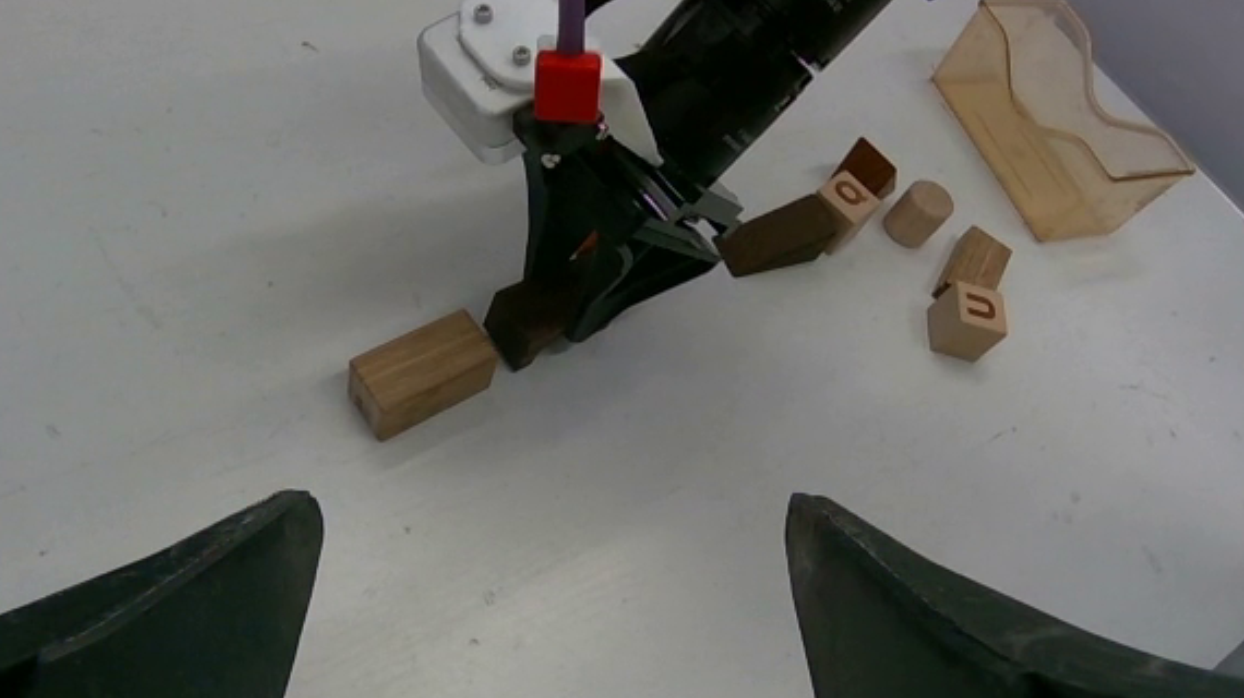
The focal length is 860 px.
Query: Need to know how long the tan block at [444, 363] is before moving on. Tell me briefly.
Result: Somewhere around 6.3 cm.
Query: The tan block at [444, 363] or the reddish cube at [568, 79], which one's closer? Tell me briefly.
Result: The reddish cube, I think.
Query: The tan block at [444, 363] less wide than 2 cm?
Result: No.
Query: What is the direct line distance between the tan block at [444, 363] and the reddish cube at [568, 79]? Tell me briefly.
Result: I'd say 16.2 cm.
